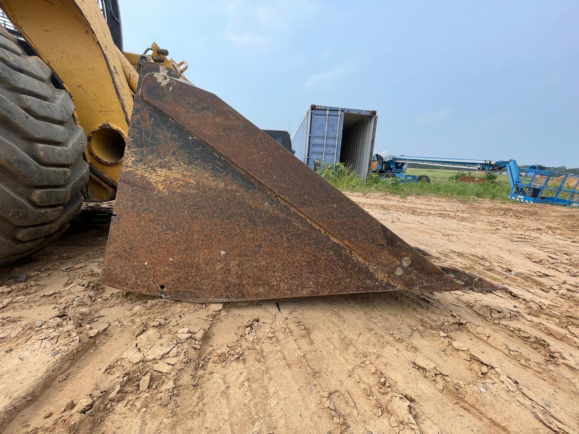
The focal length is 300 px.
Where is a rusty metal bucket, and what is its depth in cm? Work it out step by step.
Position in the image: (241, 214)
Edge pixels: (123, 165), (499, 286)
Apparent span = sqrt((499 - 123)**2 + (286 - 165)**2) = 395 px
Real span ~ 145.0 cm
Distance = focal length * real span / apparent span = 300 * 145.0 / 395 = 110.1 cm
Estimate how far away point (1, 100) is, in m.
0.98
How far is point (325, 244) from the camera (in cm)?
111.5
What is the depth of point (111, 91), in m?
1.26
